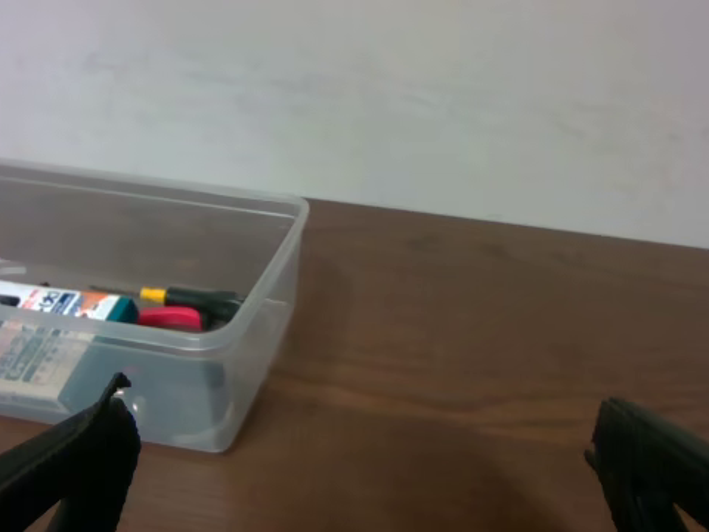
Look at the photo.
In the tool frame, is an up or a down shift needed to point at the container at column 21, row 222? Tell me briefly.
It's down.
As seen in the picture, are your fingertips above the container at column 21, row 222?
No.
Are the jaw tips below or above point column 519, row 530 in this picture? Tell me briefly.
The jaw tips appear above point column 519, row 530 in the picture.
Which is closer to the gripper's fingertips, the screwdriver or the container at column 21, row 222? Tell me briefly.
The nearer one: the screwdriver.
